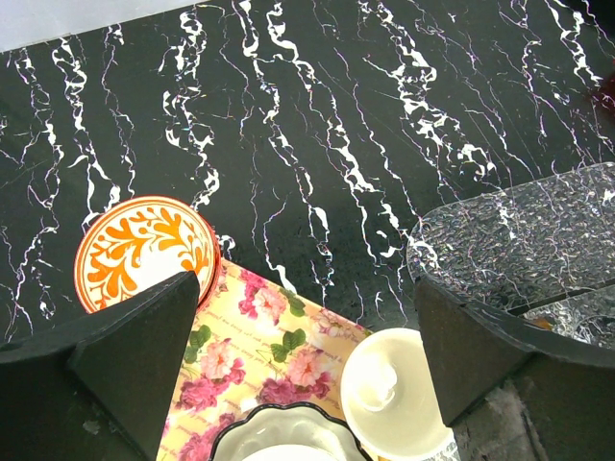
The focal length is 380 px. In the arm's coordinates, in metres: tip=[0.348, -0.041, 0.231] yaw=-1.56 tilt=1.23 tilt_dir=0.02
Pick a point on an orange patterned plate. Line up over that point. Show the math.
Orange patterned plate: at (148, 239)
Where the gripper would land: (310, 335)
Error right in the picture ≈ -0.152 m
Error up in the picture ≈ 0.081 m
Picture right, in the arm's axes = (cos(yaw), sin(yaw)) = (cos(-1.56), sin(-1.56)) = (0.011, -1.000)
Picture up, in the arm's axes = (-sin(yaw), cos(yaw)) = (1.000, 0.011)
Move = error right × picture right + error up × picture up = -0.152 × (0.011, -1.000) + 0.081 × (1.000, 0.011) = (0.079, 0.153) m
Target = tip + move = (0.348, -0.041) + (0.079, 0.153) = (0.427, 0.112) m
Length of the move = √(0.079² + 0.153²) = 0.172 m
Lined up already (within 0.02 m)? 0.172 ≥ 0.02, so no
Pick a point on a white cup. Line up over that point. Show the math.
White cup: at (389, 402)
Where the gripper would land: (310, 335)
Error right in the picture ≈ 0.062 m
Error up in the picture ≈ -0.055 m
Picture right, in the arm's axes = (cos(yaw), sin(yaw)) = (cos(-1.56), sin(-1.56)) = (0.011, -1.000)
Picture up, in the arm's axes = (-sin(yaw), cos(yaw)) = (1.000, 0.011)
Move = error right × picture right + error up × picture up = 0.062 × (0.011, -1.000) + (-0.055) × (1.000, 0.011) = (-0.054, -0.063) m
Target = tip + move = (0.348, -0.041) + (-0.054, -0.063) = (0.294, -0.104) m
Length of the move = √((-0.054)² + (-0.063)²) = 0.083 m
Lined up already (within 0.02 m)? 0.083 ≥ 0.02, so no
